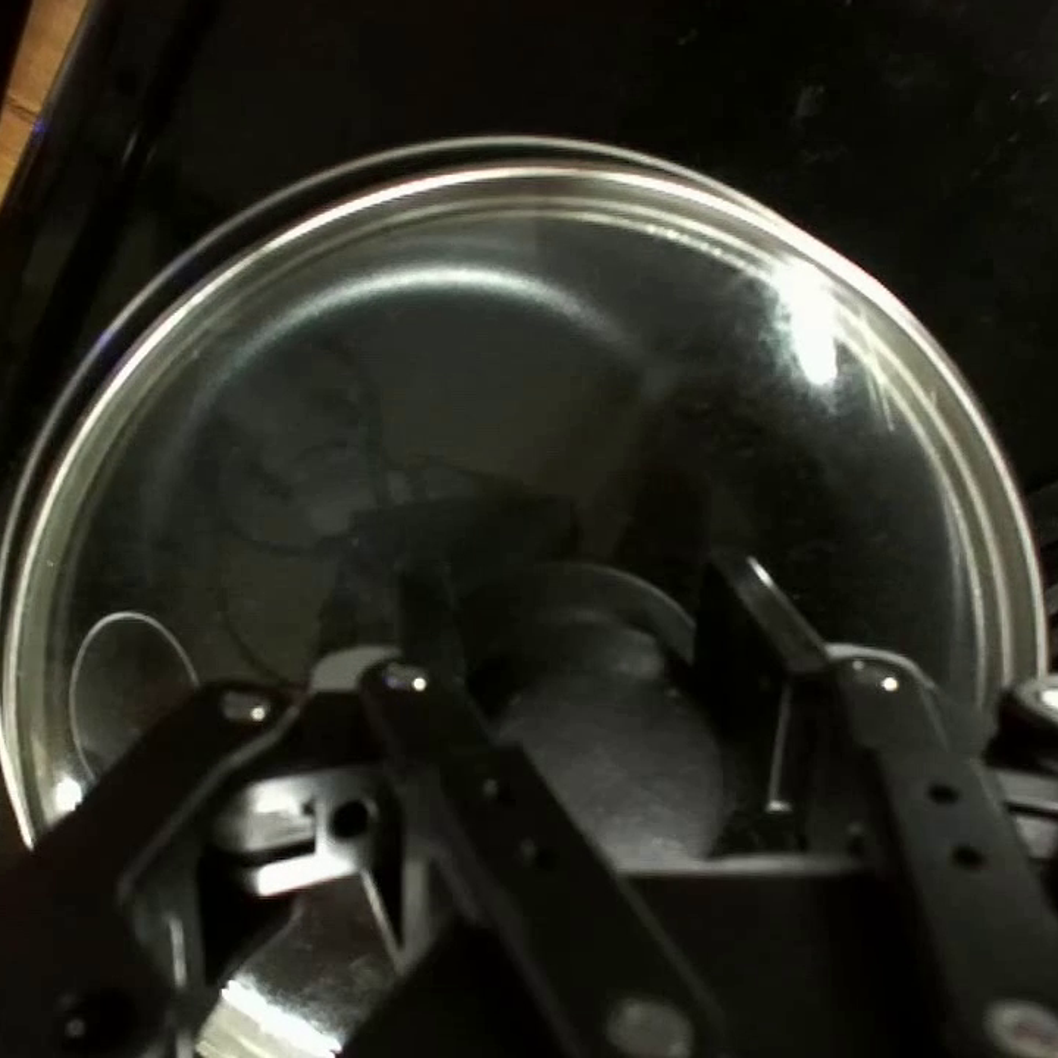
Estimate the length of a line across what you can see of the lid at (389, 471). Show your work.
Actual span ≈ 16.7 cm
Endpoints: (16, 522), (968, 393)
Span in pixels = √((968 - 16)² + (522 - 393)²) = 961 px
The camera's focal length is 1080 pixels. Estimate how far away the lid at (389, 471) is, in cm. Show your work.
Depth = focal length · actual span / span in pixels = 1080 · 16.7 / 961 = 18.8 cm
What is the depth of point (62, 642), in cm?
19.1
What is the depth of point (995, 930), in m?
0.079
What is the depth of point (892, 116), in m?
0.300
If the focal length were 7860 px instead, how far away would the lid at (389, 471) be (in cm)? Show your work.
Depth = focal length · actual span / span in pixels = 7860 · 16.7 / 961 = 136.6 cm
